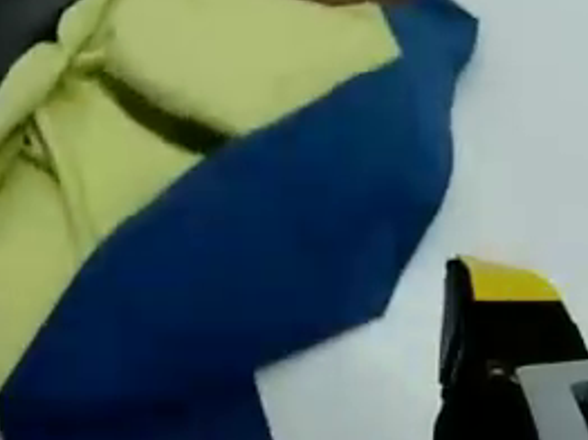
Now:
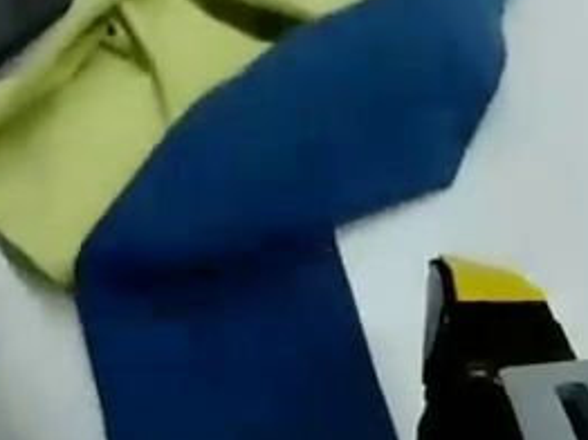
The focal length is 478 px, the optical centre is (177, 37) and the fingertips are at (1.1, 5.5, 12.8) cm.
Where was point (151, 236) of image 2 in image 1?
[74, 376]
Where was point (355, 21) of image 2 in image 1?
[287, 129]
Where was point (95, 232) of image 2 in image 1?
[18, 369]
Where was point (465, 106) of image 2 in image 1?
[407, 223]
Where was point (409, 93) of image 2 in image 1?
[345, 210]
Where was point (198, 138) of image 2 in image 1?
[121, 266]
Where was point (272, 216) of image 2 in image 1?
[196, 359]
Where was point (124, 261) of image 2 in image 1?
[43, 407]
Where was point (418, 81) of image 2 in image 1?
[355, 197]
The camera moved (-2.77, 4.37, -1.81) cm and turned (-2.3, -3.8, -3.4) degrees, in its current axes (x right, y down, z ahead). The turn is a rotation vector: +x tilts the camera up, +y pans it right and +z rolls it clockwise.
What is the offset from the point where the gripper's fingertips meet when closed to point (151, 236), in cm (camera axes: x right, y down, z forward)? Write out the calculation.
In image 1: (74, 376)
Lens distortion: too large to triangulate
Depth ~ 15.0 cm
Right of the camera ~ -0.9 cm
Down from the camera ~ 6.7 cm
From the fingertips = (right, down, depth) - fingertips = (-0.9, 6.7, 15.0) - (1.1, 5.5, 12.8) = (-2.0, 1.2, 2.2) cm
Is that point where the fingertips would close? no
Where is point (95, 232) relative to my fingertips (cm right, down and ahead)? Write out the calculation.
In image 1: (18, 369)
Lens distortion: too large to triangulate
Depth ~ 15.7 cm
Right of the camera ~ -2.9 cm
Down from the camera ~ 6.9 cm
From the fingertips = (right, down, depth) - fingertips = (-2.9, 6.9, 15.7) - (1.1, 5.5, 12.8) = (-4.0, 1.4, 2.9) cm
Is that point where the fingertips would close? no
